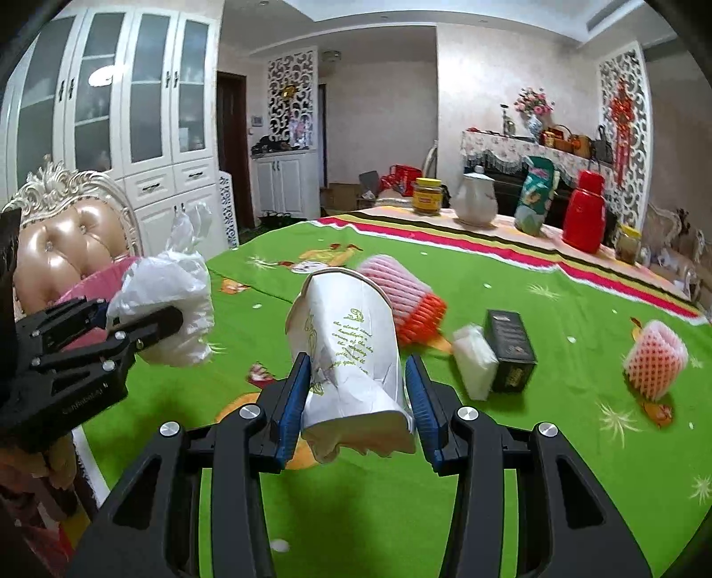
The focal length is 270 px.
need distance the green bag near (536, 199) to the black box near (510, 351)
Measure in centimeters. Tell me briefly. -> Around 65 cm.
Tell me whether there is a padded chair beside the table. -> Yes, on the left.
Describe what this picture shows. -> Black robotic grippers hold crumpled items over a table with a green cloth, in a room with white cabinets and ornate furniture.
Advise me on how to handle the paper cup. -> Grip it lightly by its sides, since it is already crumpled and will crush further under pressure.
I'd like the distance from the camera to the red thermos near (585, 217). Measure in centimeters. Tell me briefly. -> 56 cm from the camera.
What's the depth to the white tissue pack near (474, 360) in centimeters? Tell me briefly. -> It's 21 cm away.
